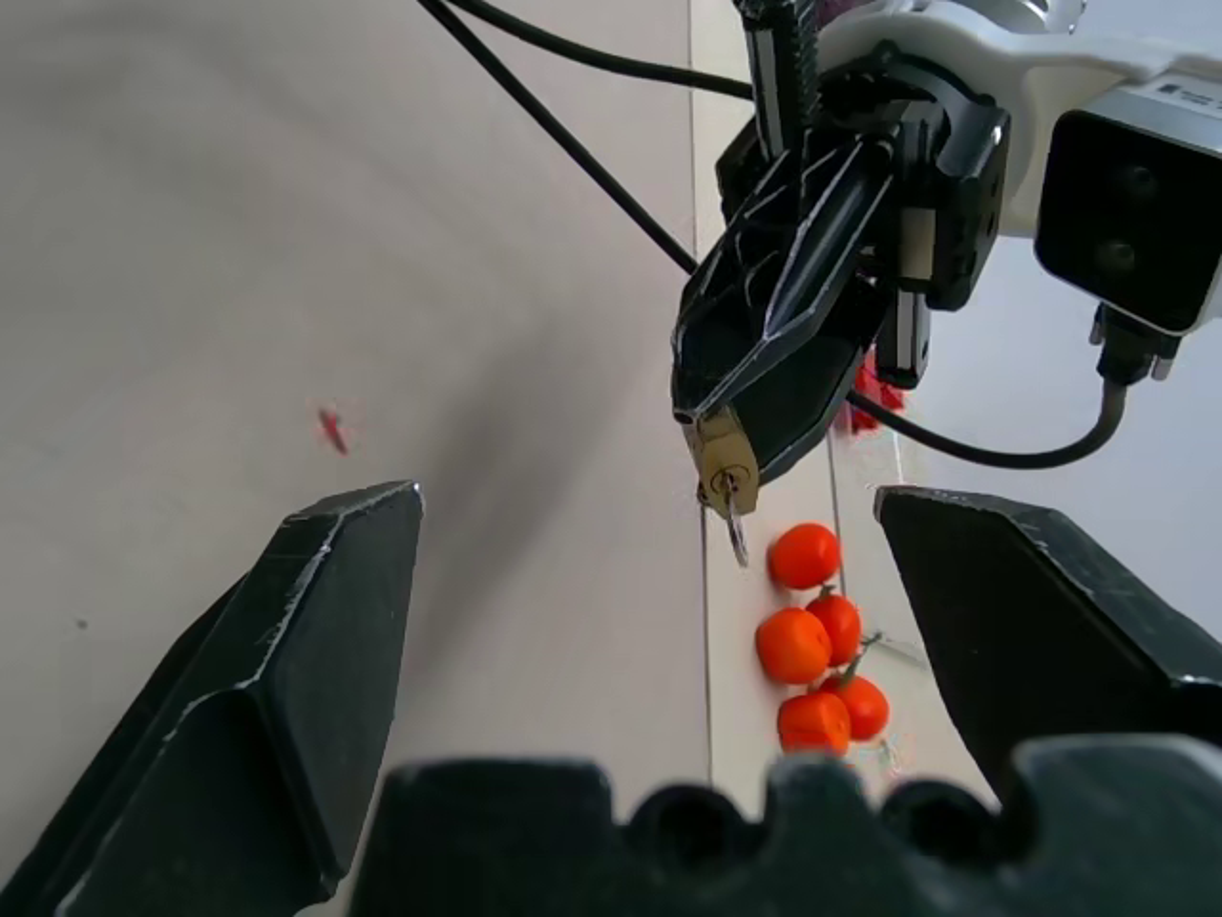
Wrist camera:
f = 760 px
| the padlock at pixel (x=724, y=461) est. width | 1.0 cm |
